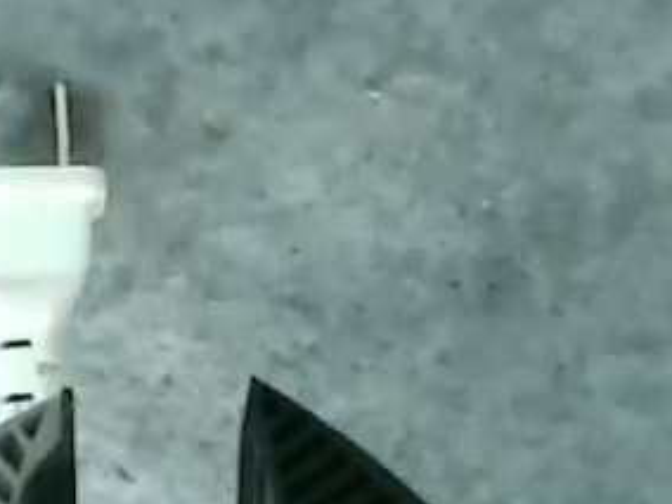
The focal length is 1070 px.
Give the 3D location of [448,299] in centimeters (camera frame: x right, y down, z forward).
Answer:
(1.9, 0.8, 19.4)

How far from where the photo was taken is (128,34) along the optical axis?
0.160 m

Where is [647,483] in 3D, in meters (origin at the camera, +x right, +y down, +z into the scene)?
(0.060, 0.045, 0.223)

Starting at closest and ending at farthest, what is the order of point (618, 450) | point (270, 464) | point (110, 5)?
1. point (270, 464)
2. point (110, 5)
3. point (618, 450)

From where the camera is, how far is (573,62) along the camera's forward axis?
0.175 meters

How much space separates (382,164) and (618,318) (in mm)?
53

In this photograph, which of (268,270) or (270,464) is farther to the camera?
(268,270)

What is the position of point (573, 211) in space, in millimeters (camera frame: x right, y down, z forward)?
(39, -7, 188)

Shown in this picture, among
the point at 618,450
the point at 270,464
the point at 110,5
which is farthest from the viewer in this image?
the point at 618,450

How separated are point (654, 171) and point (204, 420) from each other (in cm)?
8.8

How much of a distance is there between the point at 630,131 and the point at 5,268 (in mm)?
102

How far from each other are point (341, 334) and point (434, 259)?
21 mm

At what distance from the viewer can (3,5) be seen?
0.154m

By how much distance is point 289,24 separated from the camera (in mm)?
164

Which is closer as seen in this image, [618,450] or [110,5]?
[110,5]

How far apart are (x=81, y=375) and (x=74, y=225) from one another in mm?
42

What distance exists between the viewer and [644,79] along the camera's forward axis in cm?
17.8

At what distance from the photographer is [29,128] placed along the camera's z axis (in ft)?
0.538

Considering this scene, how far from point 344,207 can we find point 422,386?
0.041 m

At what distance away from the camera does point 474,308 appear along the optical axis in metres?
0.196

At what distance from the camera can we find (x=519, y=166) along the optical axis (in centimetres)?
18.3

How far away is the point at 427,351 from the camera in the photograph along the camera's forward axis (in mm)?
198
